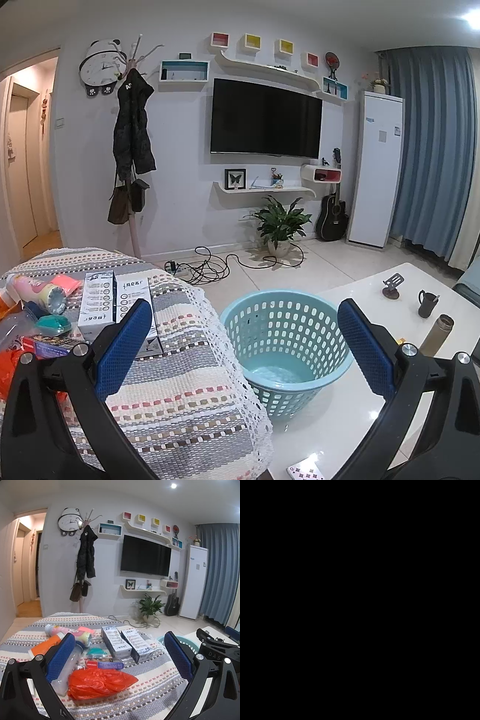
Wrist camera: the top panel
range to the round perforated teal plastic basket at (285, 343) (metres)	0.550
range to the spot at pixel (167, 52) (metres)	1.269
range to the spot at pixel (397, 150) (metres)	1.792
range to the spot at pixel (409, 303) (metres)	0.796
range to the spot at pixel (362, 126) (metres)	1.893
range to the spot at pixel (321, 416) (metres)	0.405
